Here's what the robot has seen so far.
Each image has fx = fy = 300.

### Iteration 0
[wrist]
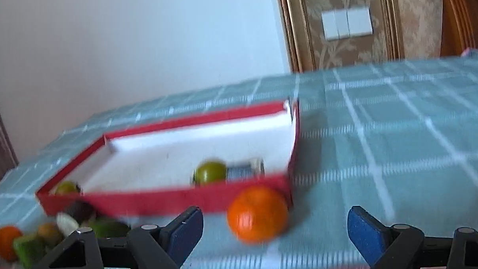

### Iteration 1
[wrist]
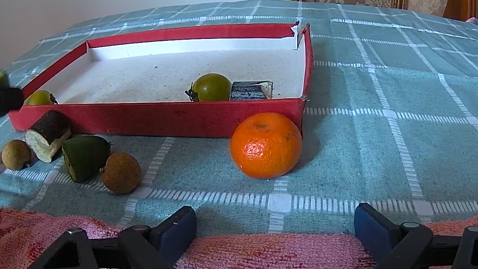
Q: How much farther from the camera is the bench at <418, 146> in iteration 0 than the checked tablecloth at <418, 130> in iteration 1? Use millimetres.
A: 66mm
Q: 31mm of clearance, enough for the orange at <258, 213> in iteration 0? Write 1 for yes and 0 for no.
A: 0
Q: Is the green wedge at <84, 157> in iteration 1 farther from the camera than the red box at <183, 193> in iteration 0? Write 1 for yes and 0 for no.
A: 0
